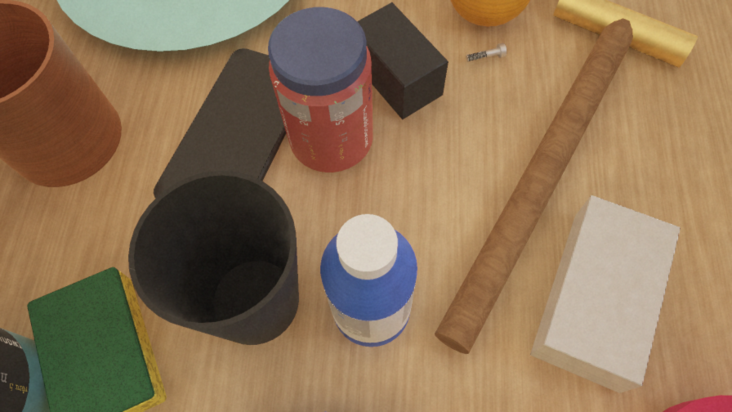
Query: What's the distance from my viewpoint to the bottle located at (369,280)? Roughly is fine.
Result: About 29 cm
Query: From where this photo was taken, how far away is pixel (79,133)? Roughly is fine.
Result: About 41 cm
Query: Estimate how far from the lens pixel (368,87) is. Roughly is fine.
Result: About 37 cm
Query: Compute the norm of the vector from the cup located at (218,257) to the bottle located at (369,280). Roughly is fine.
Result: About 14 cm
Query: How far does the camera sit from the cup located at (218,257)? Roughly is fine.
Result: About 39 cm
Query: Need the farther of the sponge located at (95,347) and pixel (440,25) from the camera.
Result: Pixel (440,25)
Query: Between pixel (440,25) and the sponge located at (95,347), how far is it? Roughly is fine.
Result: About 37 cm
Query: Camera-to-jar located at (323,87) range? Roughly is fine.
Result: About 34 cm
